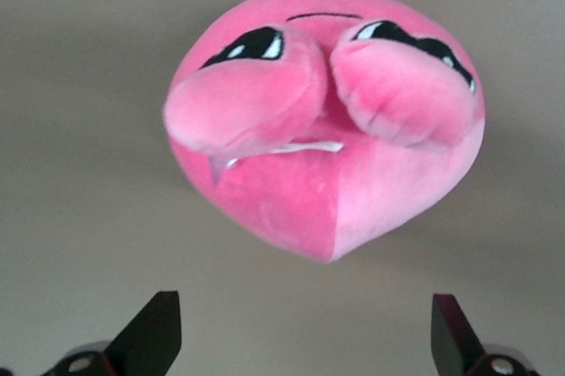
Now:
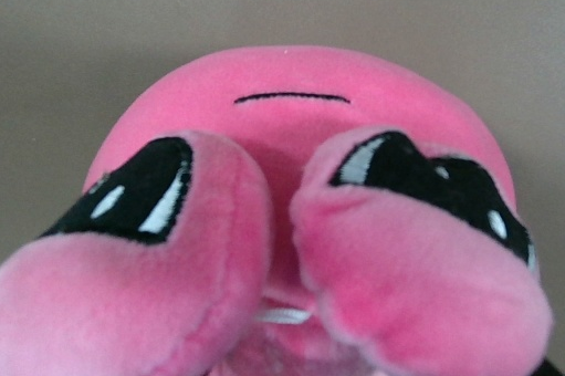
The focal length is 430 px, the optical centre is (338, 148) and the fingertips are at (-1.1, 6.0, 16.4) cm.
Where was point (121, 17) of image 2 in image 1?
out of view
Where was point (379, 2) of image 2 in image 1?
out of view
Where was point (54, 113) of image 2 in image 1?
[127, 51]
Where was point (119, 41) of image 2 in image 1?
out of view
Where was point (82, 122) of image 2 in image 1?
[149, 57]
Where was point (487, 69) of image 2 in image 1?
[466, 9]
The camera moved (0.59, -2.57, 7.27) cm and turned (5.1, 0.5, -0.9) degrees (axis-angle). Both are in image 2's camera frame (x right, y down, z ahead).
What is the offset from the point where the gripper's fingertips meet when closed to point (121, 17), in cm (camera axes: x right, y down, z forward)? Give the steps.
Match in image 1: out of view, so can't triangulate
Depth by eye ≈ 23.5 cm
Right of the camera ≈ -12.1 cm
Down from the camera ≈ -7.3 cm
From the fingertips = (right, down, depth) − fingertips = (-12.1, -7.3, 23.5) − (-1.1, 6.0, 16.4) = (-11.0, -13.3, 7.1) cm
Between the fingers? no
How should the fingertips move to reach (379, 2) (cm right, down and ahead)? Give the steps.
Match in image 1: out of view, so can't triangulate
Depth by eye ≈ 23.2 cm
Right of the camera = (x − centre x) × depth / focal length = (379 − 338) × 23.2 / 430 = 2.2 cm
Down from the camera = (y − centre y) × depth / focal length = (2 − 148) × 23.2 / 430 = -7.9 cm
From the fingertips = (right, down, depth) − fingertips = (2.2, -7.9, 23.2) − (-1.1, 6.0, 16.4) = (3.3, -13.9, 6.8) cm
Between the fingers? no
